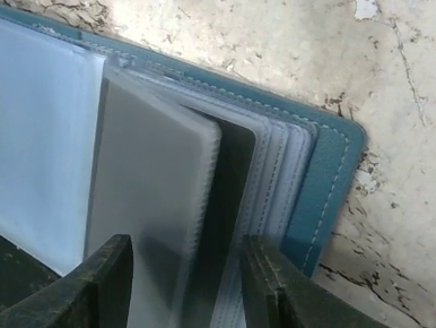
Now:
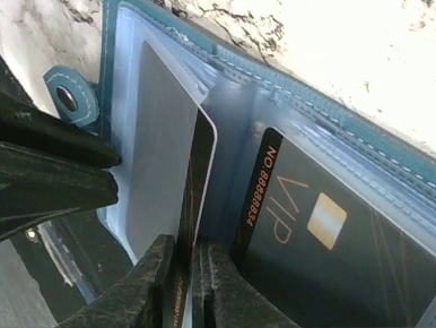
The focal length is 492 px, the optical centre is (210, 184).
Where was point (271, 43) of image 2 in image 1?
[100, 22]
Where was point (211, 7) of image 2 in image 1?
[50, 3]
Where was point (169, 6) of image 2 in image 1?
[15, 7]
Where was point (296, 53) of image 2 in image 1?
[118, 25]
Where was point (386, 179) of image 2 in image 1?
[191, 96]
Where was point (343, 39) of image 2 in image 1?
[149, 9]
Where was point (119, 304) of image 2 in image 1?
on the gripper
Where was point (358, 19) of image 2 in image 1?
out of view
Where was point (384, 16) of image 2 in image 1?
out of view
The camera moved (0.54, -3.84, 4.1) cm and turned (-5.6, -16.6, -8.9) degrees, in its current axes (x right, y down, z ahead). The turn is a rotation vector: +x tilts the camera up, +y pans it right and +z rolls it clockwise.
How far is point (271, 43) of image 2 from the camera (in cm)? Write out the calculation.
Match in image 1: (100, 22)
Lens distortion: small
With the camera's turn undone = (100, 22) rotated by (5.6, 16.6, 8.9) degrees = (273, -35)
Disparity in y = -35 - 43 = -78 px
Pixels from centre = -35 - 184 = -219 px
Depth = (focal length * move down - pixels from centre * move ahead) / disparity = (492 * (-3.84) - (-219) * 4.1) / (-78) = (-1889.28 - (-897.9)) / (-78) = -991.38 / (-78) = 12.7 cm
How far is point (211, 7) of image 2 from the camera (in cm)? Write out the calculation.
Match in image 1: (50, 3)
Lens distortion: small
With the camera's turn undone = (50, 3) rotated by (5.6, 16.6, 8.9) degrees = (227, -57)
Disparity in y = -57 - 7 = -64 px
Pixels from centre = -57 - 184 = -241 px
Depth = (focal length * move down - pixels from centre * move ahead) / disparity = (492 * (-3.84) - (-241) * 4.1) / (-64) = (-1889.28 - (-988.1)) / (-64) = -901.18 / (-64) = 14.1 cm
